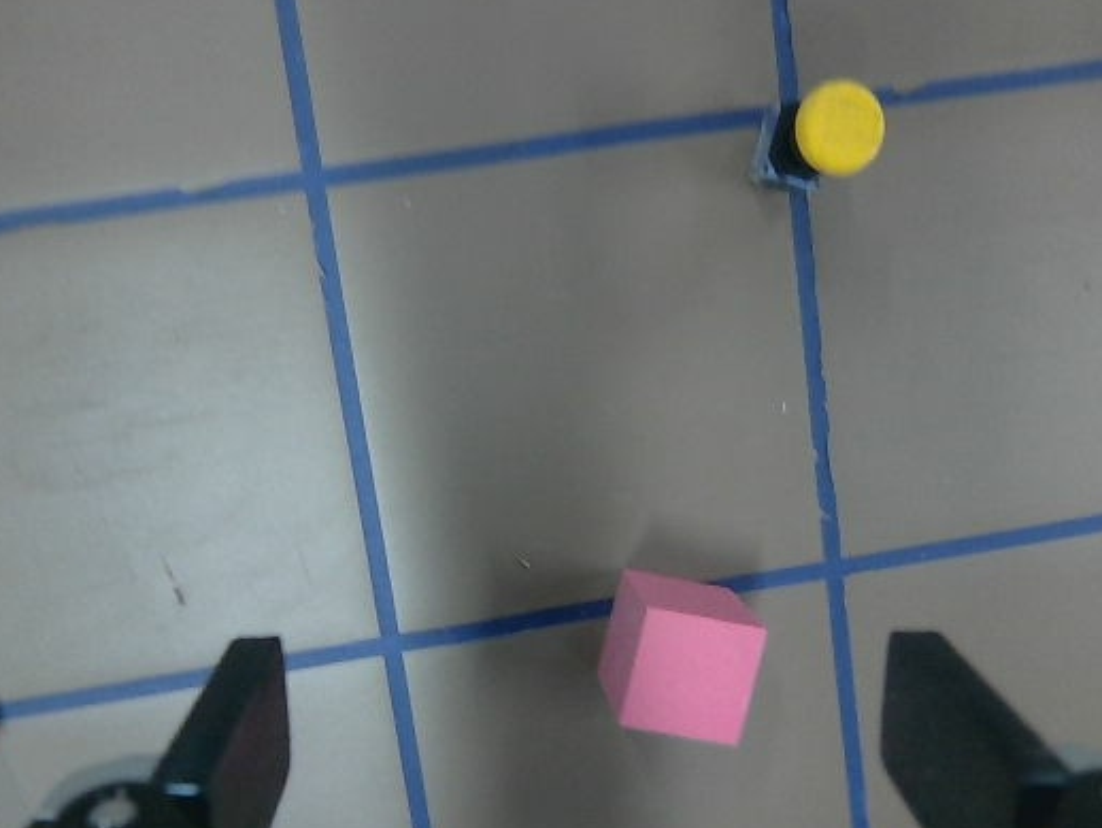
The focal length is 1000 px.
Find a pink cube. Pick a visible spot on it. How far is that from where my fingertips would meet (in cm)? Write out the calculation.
Where the fingertips would meet: pixel (584, 653), depth: about 15.9 cm
Pink cube: pixel (688, 643), depth: about 46.0 cm
Forward = object depth - fingertip depth = 46.0 - 15.9 = 30.1 cm
Right of the fingertips: about 7.0 cm
Down from the fingertips: about 6.9 cm
Total distance = sqrt(forward^2 + right^2 + down^2) = sqrt(30.1^2 + 7.0^2 + 6.9^2) = 31.7 cm
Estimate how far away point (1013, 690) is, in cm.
54.5
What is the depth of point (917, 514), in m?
0.53
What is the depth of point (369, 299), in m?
0.48
